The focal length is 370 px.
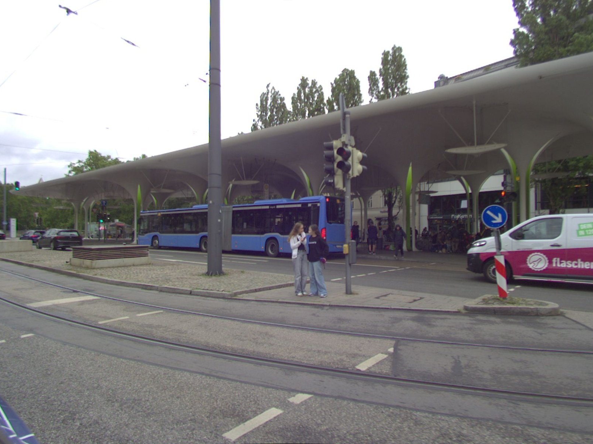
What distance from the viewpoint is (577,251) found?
9.08 meters

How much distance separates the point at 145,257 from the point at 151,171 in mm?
18451

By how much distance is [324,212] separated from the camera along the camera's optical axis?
17303 mm

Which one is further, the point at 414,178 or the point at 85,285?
the point at 414,178

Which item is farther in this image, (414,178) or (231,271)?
(414,178)

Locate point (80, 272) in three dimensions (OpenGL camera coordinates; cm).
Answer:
(-700, -159, -1188)

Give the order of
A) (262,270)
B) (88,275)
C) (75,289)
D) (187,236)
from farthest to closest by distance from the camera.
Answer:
(187,236) > (262,270) > (88,275) > (75,289)

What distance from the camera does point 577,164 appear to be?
31.8 m

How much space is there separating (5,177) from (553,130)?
76.9 metres

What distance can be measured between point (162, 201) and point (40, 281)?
36.2 meters

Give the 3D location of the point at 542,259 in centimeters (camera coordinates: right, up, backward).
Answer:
(623, -92, -951)

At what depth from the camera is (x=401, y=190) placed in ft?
85.3

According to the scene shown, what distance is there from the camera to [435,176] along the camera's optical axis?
35610 mm

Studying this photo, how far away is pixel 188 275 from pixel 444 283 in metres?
7.31

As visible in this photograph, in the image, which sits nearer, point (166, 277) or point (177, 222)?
point (166, 277)

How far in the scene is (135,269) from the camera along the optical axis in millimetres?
12479

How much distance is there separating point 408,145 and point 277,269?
13.6 meters

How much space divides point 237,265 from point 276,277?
17.3 ft

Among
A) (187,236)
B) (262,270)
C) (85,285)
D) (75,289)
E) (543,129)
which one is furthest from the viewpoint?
(187,236)

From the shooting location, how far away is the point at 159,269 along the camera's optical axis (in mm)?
12496

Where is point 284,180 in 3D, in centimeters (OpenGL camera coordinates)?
(-120, 416, -3775)

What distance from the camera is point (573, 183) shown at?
32.8m

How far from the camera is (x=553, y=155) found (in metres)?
25.5
